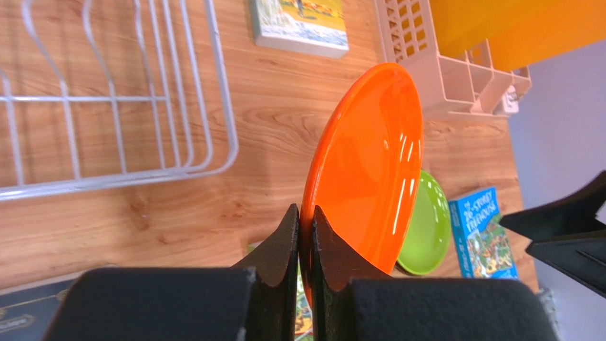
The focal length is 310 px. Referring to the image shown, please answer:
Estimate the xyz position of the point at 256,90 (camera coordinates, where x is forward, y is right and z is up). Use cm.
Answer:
(35.1, -5.2, 9.0)

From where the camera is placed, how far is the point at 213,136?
31.5 cm

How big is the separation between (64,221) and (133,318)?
0.267 meters

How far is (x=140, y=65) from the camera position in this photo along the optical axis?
11.27 inches

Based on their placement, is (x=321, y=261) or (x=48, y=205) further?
(x=48, y=205)

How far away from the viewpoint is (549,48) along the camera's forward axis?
1.580 ft

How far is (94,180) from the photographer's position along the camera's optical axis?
25.1 centimetres

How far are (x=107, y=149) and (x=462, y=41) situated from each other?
1.412 ft

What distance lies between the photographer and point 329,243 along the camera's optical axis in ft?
0.311

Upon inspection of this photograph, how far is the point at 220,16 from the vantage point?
0.339m

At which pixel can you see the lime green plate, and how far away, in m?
(427, 228), 0.470 m

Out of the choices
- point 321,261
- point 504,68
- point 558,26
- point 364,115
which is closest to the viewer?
point 321,261

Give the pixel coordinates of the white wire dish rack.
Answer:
(105,181)

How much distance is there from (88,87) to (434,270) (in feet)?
1.643

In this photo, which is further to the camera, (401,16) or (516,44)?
(516,44)

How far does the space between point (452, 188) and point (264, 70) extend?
15.42 inches

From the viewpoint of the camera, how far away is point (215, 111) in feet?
1.049

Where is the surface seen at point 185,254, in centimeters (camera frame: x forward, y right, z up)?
(28.3, -10.8, -7.7)

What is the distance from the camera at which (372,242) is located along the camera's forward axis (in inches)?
8.35

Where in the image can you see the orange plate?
(370, 157)
